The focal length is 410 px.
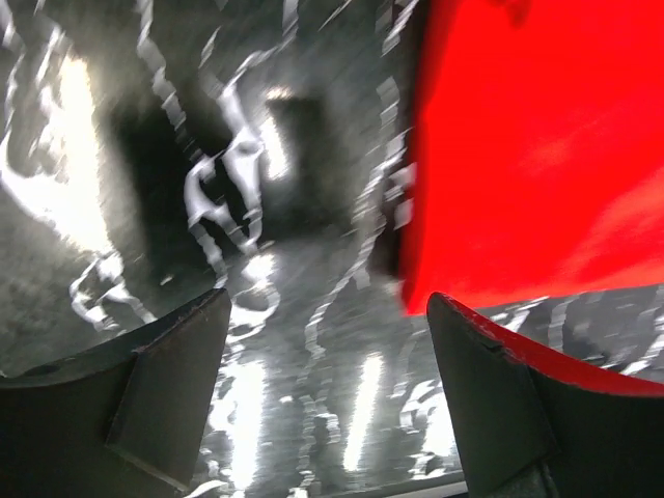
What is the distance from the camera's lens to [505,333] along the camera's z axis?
0.104 metres

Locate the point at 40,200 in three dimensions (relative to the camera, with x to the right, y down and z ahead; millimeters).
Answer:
(-94, -17, 128)

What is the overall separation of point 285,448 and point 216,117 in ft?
0.547

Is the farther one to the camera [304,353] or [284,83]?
[304,353]

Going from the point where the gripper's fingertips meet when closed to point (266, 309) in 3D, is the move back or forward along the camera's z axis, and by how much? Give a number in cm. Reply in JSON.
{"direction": "forward", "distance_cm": 2.2}

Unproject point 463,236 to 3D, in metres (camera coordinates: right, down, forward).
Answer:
(0.052, -0.007, 0.163)

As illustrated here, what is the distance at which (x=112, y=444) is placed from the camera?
0.071 metres

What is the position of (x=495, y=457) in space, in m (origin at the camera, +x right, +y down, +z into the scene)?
(0.037, 0.047, 0.092)

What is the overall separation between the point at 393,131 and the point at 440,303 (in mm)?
67

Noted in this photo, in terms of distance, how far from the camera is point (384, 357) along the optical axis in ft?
0.669

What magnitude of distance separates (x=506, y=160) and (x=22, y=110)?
0.164 metres

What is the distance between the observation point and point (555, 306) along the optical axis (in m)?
0.228

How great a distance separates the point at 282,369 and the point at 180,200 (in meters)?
0.091

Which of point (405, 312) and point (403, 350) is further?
point (403, 350)

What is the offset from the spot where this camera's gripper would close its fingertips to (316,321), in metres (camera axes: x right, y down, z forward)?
(-0.006, 0.011, 0.033)

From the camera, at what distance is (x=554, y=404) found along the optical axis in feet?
0.223

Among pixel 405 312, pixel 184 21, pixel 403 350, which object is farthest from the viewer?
pixel 403 350

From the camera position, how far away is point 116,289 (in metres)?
0.148

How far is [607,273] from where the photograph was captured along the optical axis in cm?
19.6

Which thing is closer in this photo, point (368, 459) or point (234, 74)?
point (234, 74)

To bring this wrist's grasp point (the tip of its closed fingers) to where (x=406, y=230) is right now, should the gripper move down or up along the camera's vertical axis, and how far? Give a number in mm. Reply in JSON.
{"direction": "up", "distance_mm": 29}

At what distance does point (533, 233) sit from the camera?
174mm

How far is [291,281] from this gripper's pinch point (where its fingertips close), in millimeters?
26

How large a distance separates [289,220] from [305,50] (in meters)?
0.060

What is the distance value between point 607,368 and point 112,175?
0.314 meters

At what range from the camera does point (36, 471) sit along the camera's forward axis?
5.7cm

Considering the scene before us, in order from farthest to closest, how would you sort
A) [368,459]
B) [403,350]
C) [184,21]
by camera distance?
1. [368,459]
2. [403,350]
3. [184,21]
